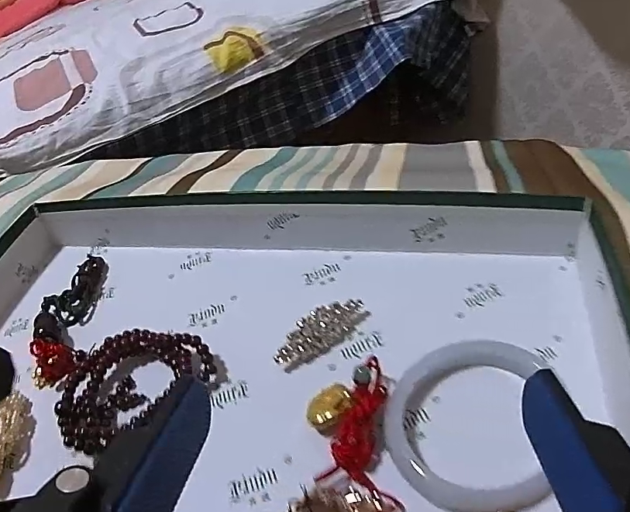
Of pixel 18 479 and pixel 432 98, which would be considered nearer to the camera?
pixel 18 479

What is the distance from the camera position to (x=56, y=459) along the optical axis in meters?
0.17

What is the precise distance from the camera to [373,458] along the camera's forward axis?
155 millimetres

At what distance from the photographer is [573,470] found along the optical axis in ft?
0.26

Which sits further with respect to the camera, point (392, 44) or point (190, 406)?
point (392, 44)

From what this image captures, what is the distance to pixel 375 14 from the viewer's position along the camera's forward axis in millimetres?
678

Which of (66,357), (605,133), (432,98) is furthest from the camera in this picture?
(432,98)

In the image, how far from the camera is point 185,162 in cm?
39.1

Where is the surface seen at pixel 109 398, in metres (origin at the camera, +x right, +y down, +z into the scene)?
(-0.090, 0.061, 0.185)

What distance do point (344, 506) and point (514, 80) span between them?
0.85m

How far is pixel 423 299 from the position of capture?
0.680 feet

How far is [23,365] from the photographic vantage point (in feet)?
0.70

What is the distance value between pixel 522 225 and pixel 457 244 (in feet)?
0.11

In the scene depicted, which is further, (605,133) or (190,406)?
(605,133)

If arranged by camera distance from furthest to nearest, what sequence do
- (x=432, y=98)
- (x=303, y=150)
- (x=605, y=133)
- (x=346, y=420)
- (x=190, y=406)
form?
(x=432, y=98) > (x=605, y=133) > (x=303, y=150) > (x=346, y=420) > (x=190, y=406)

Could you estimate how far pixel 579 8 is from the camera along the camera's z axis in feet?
1.94

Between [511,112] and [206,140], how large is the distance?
22.66 inches

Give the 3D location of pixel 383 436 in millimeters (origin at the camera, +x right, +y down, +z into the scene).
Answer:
(24, 64, 159)

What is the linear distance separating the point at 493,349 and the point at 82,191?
1.109ft

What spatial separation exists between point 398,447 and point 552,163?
232mm

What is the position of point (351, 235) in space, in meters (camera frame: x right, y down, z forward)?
(0.018, -0.010, 0.233)

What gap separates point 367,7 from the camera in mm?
671

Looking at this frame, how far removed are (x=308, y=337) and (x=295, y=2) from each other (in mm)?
628
